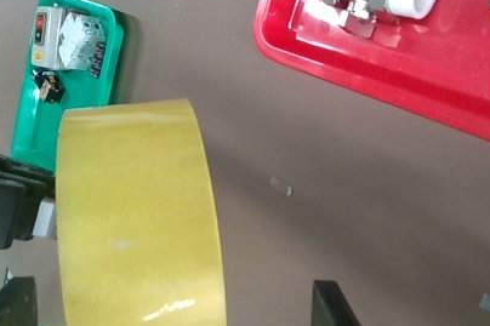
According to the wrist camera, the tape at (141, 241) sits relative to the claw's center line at 1.4 centimetres up.
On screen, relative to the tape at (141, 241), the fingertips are lower.
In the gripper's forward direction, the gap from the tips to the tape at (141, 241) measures 1.1 centimetres.
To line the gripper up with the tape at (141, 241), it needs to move 1.5 centimetres to the left.
